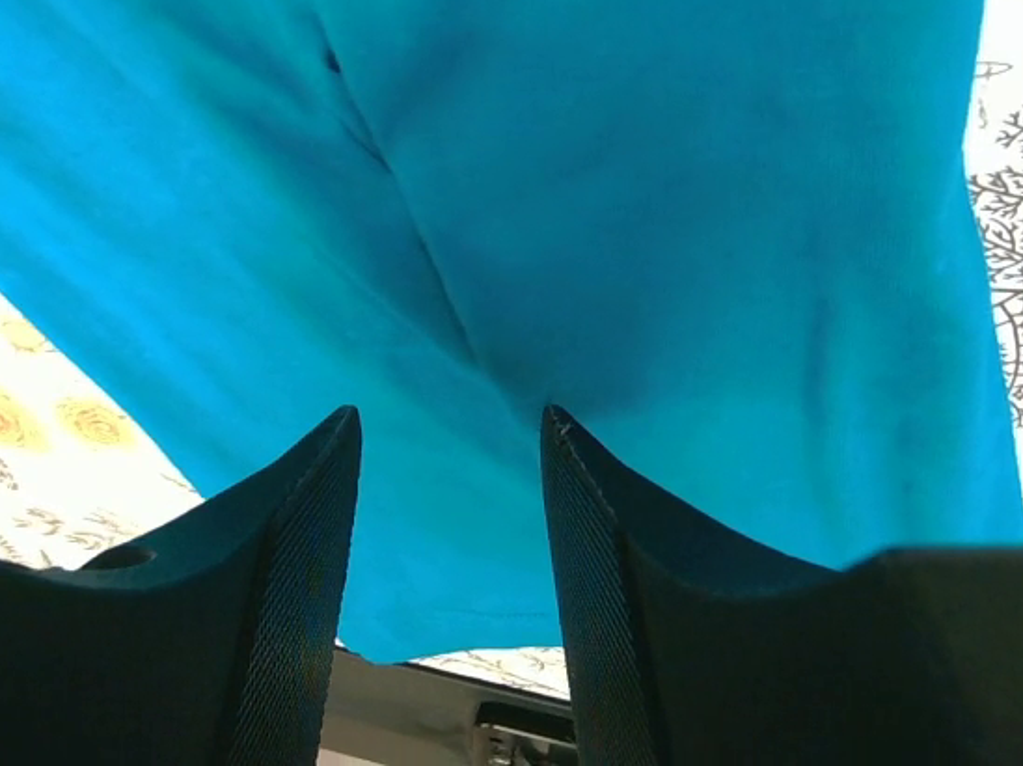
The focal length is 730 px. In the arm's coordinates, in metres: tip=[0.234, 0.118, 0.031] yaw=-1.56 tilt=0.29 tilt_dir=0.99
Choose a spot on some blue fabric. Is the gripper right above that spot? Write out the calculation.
Blue fabric: at (448, 151)
Where the gripper would land: (462, 382)
Error right in the picture: about -0.002 m
Error up in the picture: about 0.055 m
Picture right, in the arm's axes = (cos(yaw), sin(yaw)) = (cos(-1.56), sin(-1.56)) = (0.011, -1.000)
Picture up, in the arm's axes = (-sin(yaw), cos(yaw)) = (1.000, 0.011)
Move = error right * picture right + error up * picture up = -0.002 * (0.011, -1.000) + 0.055 * (1.000, 0.011) = (0.055, 0.003) m
Goal = tip + move = (0.234, 0.118) + (0.055, 0.003) = (0.289, 0.121) m
Distance to move = sqrt(0.055^2 + 0.003^2) = 0.055 m
Lined up (within 0.02 m)? 0.055 >= 0.02, so no
